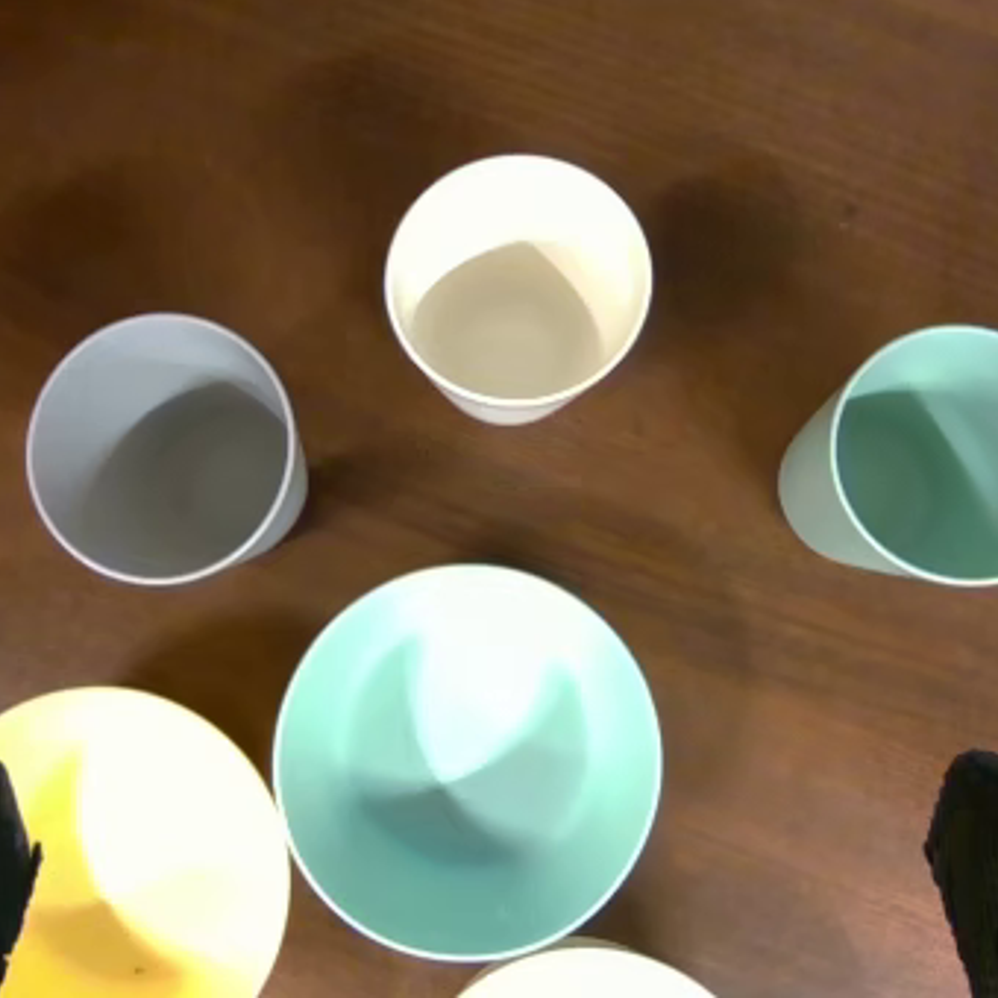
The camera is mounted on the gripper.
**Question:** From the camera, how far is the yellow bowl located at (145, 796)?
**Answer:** 336 millimeters

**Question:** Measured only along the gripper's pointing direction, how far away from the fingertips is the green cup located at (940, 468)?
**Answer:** 239 millimeters

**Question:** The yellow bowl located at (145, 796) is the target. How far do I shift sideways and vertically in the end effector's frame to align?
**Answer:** 122 millimeters left and 179 millimeters down

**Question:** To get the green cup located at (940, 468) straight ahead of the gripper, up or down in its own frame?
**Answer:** down

